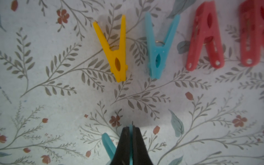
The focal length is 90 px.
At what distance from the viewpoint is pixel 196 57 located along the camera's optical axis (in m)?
0.083

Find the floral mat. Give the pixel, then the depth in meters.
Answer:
(57, 100), 0.102 meters

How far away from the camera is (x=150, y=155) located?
109mm

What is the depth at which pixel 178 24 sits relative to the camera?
0.299ft

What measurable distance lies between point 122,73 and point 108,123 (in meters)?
0.058

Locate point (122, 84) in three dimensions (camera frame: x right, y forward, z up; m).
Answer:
(-0.010, 0.099, -0.004)

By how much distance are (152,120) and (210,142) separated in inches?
2.88

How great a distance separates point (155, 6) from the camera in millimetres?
89

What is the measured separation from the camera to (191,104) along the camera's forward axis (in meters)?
0.101

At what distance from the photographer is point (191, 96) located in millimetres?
100

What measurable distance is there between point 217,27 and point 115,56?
0.092 m

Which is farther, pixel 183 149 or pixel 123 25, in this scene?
pixel 183 149

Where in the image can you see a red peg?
(205, 43)

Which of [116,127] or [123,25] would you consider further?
[116,127]

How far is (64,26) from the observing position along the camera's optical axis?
3.64 inches

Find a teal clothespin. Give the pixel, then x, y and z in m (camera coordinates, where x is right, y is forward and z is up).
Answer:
(107,140), at (-0.024, 0.095, -0.057)

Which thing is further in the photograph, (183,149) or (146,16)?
(183,149)

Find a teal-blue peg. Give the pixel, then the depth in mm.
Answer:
(158, 60), 87 mm

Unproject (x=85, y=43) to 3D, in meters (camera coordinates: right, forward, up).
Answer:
(-0.046, 0.094, 0.036)

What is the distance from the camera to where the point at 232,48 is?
93mm

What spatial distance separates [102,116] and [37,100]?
0.074 metres

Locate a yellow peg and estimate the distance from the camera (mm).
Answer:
(116, 57), 84 mm
